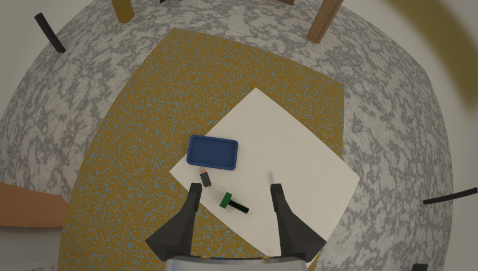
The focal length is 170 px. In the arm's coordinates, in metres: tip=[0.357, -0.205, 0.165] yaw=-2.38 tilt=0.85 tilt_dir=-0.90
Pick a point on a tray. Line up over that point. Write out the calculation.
Tray: at (212, 152)
Spot straight below the gripper: (226, 194)
Gap right in the picture ≈ -0.035 m
Gap up in the picture ≈ 0.107 m
Picture right, in the arm's axes = (cos(yaw), sin(yaw)) = (cos(-2.38), sin(-2.38)) = (-0.724, -0.690)
Picture up, in the arm's axes = (-sin(yaw), cos(yaw)) = (0.690, -0.724)
Move = gap right * picture right + gap up * picture up = -0.035 * (-0.724, -0.690) + 0.107 * (0.690, -0.724) = (0.099, -0.053) m
Goal = tip + move = (0.357, -0.205) + (0.099, -0.053) = (0.456, -0.258) m
Distance to move = sqrt(0.099^2 + (-0.053)^2) = 0.112 m
Lined up before moving (within 0.02 m)? 0.112 >= 0.02, so no
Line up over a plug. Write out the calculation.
Plug: at (205, 178)
Spot straight below the gripper: (226, 194)
Gap right in the picture ≈ -0.050 m
Gap up in the picture ≈ 0.037 m
Picture right, in the arm's axes = (cos(yaw), sin(yaw)) = (cos(-2.38), sin(-2.38)) = (-0.724, -0.690)
Picture up, in the arm's axes = (-sin(yaw), cos(yaw)) = (0.690, -0.724)
Move = gap right * picture right + gap up * picture up = -0.050 * (-0.724, -0.690) + 0.037 * (0.690, -0.724) = (0.062, 0.008) m
Goal = tip + move = (0.357, -0.205) + (0.062, 0.008) = (0.419, -0.197) m
Distance to move = sqrt(0.062^2 + 0.008^2) = 0.063 m
Lined up before moving (within 0.02 m)? 0.063 >= 0.02, so no
